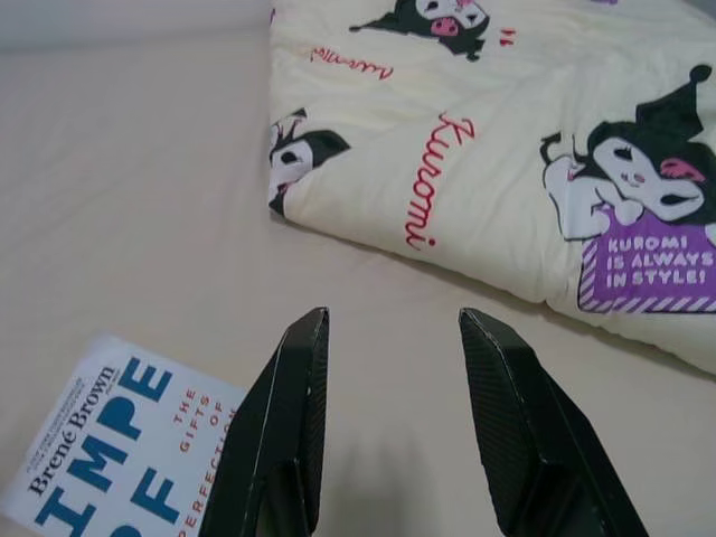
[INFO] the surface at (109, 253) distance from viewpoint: 50.1cm
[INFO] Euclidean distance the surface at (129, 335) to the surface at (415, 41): 55.9cm
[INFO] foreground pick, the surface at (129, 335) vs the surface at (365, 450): The surface at (365, 450)
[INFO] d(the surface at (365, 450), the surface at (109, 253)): 35.7cm
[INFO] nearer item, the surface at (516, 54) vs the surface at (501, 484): The surface at (501, 484)
